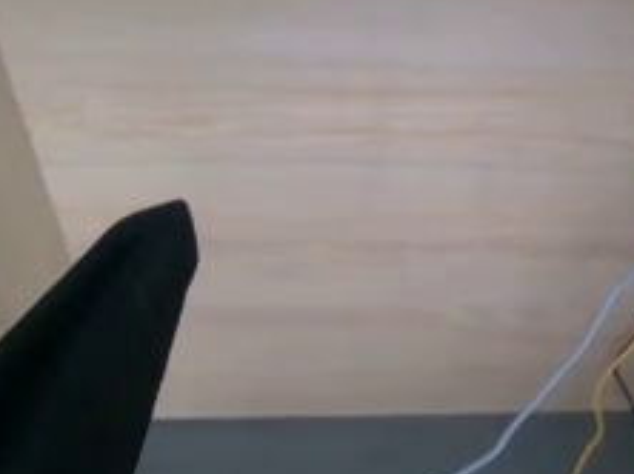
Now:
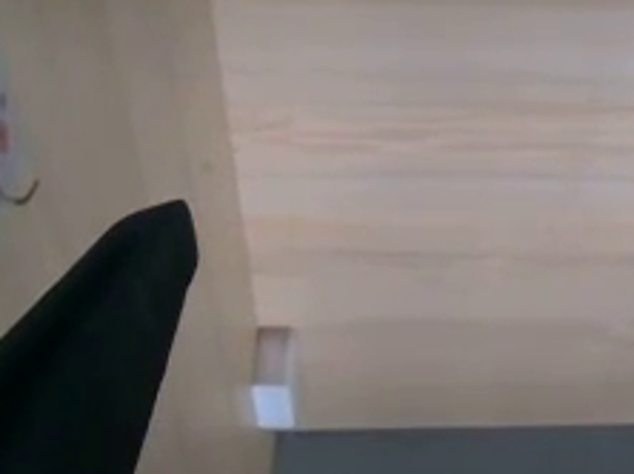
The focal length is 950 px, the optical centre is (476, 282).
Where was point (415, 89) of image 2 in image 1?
[199, 71]
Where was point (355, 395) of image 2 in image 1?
[204, 379]
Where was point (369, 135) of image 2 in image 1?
[163, 116]
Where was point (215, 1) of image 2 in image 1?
out of view
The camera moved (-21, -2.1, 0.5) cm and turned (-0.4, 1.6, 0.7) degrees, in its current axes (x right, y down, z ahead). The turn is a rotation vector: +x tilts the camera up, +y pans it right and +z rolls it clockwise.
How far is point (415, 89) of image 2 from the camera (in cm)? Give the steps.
Match in image 1: (199, 71)
Lens distortion: small
Without the rotation = (199, 71) rotated by (0.4, -1.6, -0.7) degrees = (167, 66)
Parallax in x = 167 - 415 = -248 px
Pixels from centre = 167 - 476 = -309 px
Depth = (focal length × move right - pixels from centre × move ahead) / parallax = (950 × (-21) - (-309) × 0.5) / (-248) = (-19950 - (-154.5)) / (-248) = -19795.5 / (-248) = 79.8 cm
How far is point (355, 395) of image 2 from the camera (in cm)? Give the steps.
Match in image 1: (204, 379)
Lens distortion: small
Without the rotation = (204, 379) rotated by (0.4, -1.6, -0.7) degrees = (176, 377)
Parallax in x = 176 - 355 = -179 px
Pixels from centre = 176 - 476 = -300 px
Depth = (focal length × move right - pixels from centre × move ahead) / parallax = (950 × (-21) - (-300) × 0.5) / (-179) = (-19950 - (-150)) / (-179) = -19800 / (-179) = 110.6 cm
